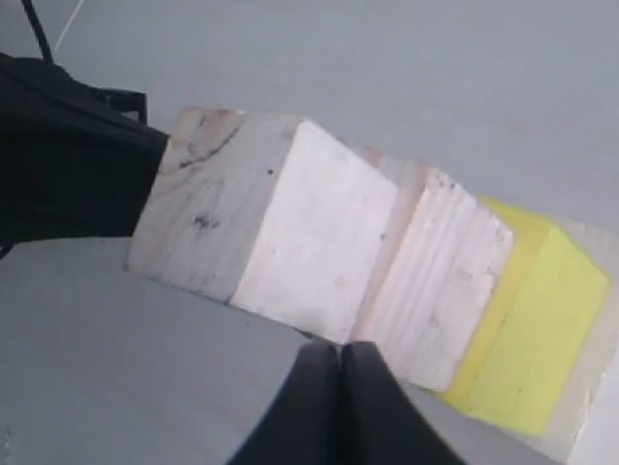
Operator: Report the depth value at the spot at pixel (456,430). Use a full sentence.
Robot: The depth of the spot at pixel (456,430) is 12.8 inches.
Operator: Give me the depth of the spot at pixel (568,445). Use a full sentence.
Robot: The distance from the camera to the spot at pixel (568,445) comes out to 8.6 inches.
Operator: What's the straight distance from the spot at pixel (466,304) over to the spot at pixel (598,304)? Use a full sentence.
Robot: Taking depth into account, the spot at pixel (466,304) and the spot at pixel (598,304) are 2.9 inches apart.
